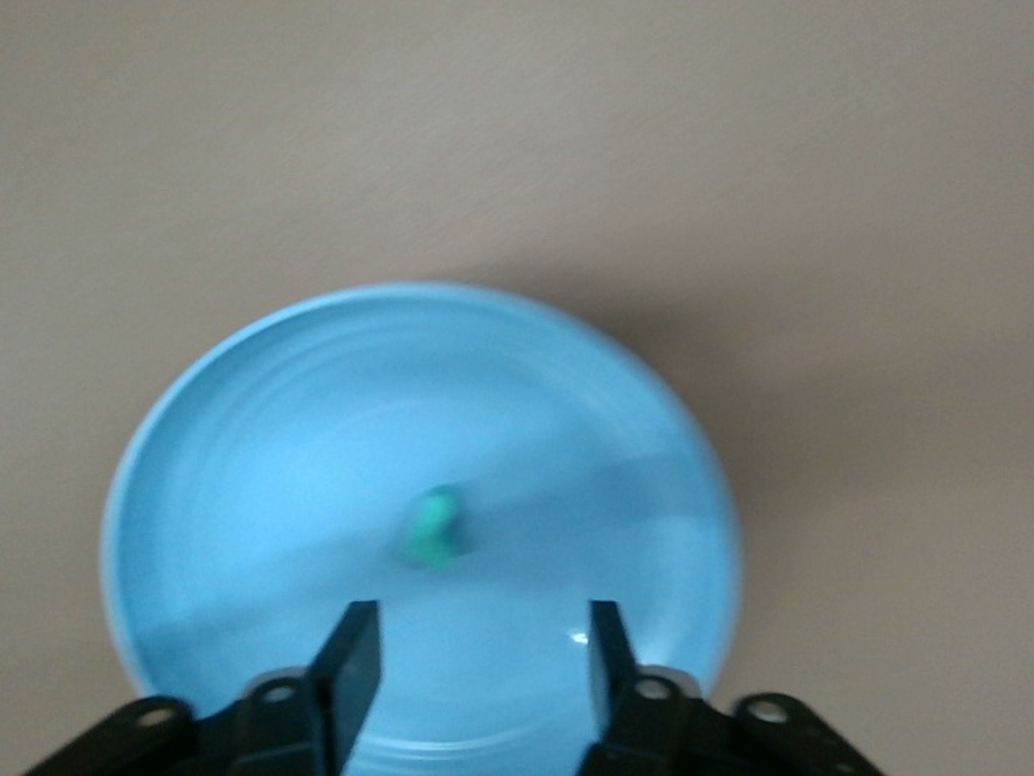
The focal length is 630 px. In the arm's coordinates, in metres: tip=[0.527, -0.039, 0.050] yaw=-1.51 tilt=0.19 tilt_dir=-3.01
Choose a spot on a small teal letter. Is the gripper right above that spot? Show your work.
Small teal letter: at (432, 529)
Where the gripper would land: (489, 534)
Error right in the picture ~ -0.019 m
Error up in the picture ~ 0.005 m
Picture right, in the arm's axes = (cos(yaw), sin(yaw)) = (cos(-1.51), sin(-1.51)) = (0.061, -0.998)
Picture up, in the arm's axes = (-sin(yaw), cos(yaw)) = (0.998, 0.061)
Move = error right * picture right + error up * picture up = -0.019 * (0.061, -0.998) + 0.005 * (0.998, 0.061) = (0.004, 0.019) m
New position = tip + move = (0.527, -0.039) + (0.004, 0.019) = (0.531, -0.020) m
Distance to move = sqrt(0.004**2 + 0.019**2) = 0.019 m
Lined up (within 0.02 m)? 0.019 < 0.02, so yes
